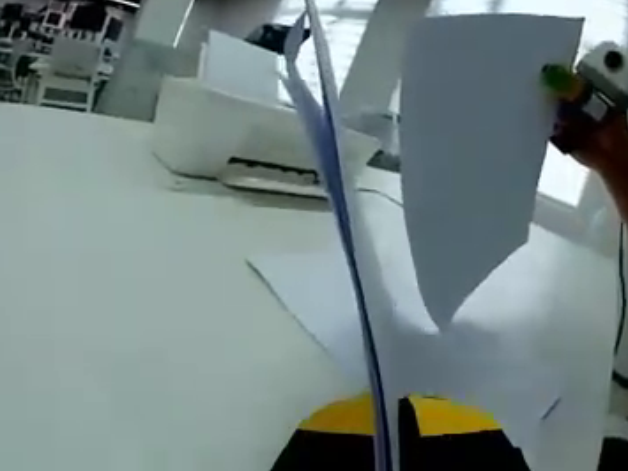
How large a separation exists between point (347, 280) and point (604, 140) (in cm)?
34.3

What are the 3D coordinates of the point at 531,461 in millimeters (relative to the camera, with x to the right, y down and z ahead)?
(135, 155, 184)

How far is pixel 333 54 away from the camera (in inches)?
138.69

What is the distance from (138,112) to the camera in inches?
53.40

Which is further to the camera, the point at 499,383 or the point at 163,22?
the point at 163,22

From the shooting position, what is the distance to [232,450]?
163mm

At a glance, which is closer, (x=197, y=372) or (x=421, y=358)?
(x=197, y=372)

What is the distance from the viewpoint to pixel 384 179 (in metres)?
1.357

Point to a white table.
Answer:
[30,328]

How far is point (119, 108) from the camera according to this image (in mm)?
1281

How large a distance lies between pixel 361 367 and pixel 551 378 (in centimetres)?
20.3

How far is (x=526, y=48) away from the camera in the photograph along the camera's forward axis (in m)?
0.240

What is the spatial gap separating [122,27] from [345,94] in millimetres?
4164

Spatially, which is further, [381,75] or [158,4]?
[158,4]

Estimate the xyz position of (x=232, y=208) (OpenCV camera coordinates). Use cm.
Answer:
(-11.7, -3.8, 52.5)

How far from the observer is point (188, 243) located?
1.220 feet

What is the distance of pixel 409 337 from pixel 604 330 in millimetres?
413

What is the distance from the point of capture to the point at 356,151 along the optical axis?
74.6 centimetres
